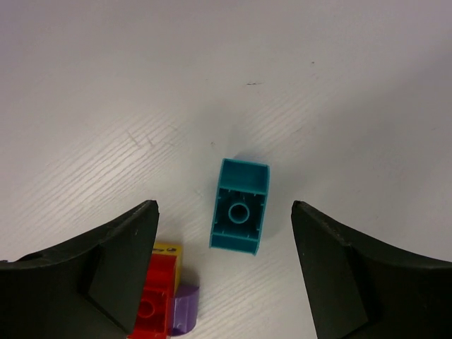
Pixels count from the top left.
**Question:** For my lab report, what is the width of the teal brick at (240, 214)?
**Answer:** 3.1 cm

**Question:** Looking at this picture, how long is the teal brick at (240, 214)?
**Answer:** 5.8 cm

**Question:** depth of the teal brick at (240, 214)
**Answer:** 17.7 cm

